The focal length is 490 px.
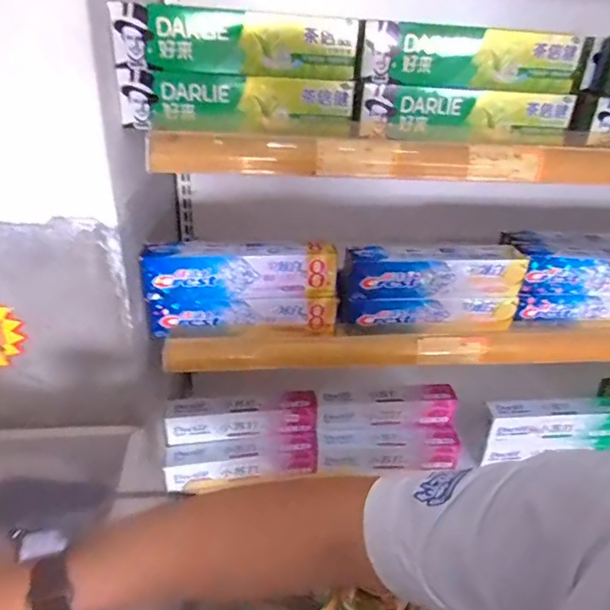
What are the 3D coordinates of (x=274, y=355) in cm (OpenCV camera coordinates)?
(-3.9, 6.6, 63.4)

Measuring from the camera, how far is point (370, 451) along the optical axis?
77.4cm

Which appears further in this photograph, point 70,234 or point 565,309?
point 565,309

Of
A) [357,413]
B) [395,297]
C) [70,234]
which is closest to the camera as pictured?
[70,234]

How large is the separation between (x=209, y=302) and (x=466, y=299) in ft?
1.101

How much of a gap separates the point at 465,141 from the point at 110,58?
0.370 meters

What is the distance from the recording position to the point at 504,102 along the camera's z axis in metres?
0.520

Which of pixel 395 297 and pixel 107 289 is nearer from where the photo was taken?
pixel 107 289

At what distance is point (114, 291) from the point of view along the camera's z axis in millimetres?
506

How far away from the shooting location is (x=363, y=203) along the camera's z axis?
3.095ft

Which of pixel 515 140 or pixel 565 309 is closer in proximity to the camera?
pixel 515 140

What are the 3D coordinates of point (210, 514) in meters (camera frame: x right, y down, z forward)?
(-0.074, 0.164, 0.385)

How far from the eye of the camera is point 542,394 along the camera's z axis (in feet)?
3.181

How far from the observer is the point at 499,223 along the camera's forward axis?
1.009 m

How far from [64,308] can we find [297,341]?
273 millimetres

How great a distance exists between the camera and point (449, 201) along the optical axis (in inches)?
36.95

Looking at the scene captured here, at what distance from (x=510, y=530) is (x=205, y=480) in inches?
21.39

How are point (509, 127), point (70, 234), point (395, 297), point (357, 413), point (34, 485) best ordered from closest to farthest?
point (34, 485) < point (70, 234) < point (509, 127) < point (395, 297) < point (357, 413)

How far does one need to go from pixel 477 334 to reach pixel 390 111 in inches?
12.91

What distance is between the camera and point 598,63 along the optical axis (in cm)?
54.1

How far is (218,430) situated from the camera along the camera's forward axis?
75.9cm

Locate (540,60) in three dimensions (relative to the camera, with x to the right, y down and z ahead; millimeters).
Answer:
(255, -264, 518)

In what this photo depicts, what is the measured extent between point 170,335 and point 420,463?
453 millimetres
